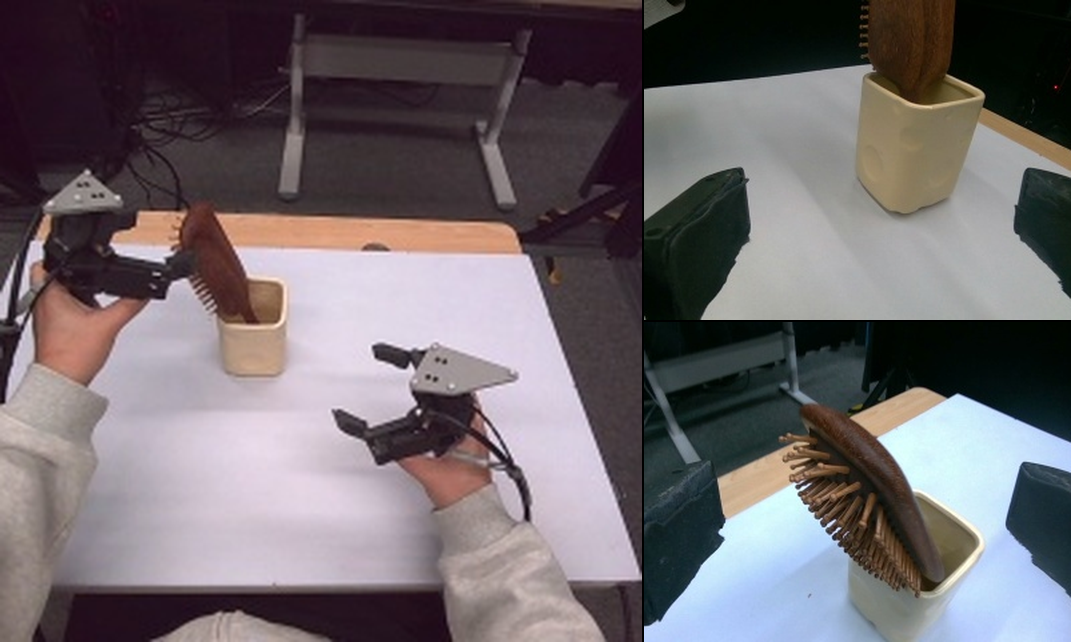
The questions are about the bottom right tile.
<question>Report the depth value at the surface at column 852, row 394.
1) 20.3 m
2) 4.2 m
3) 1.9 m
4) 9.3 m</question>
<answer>3</answer>
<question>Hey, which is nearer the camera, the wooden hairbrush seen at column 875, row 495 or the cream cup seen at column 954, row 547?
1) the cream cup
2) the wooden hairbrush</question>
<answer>2</answer>
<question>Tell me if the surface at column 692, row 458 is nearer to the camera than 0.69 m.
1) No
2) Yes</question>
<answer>1</answer>
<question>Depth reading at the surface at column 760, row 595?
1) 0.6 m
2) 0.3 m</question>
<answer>2</answer>
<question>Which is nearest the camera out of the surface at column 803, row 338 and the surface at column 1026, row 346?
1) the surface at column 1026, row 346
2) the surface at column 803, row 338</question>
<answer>1</answer>
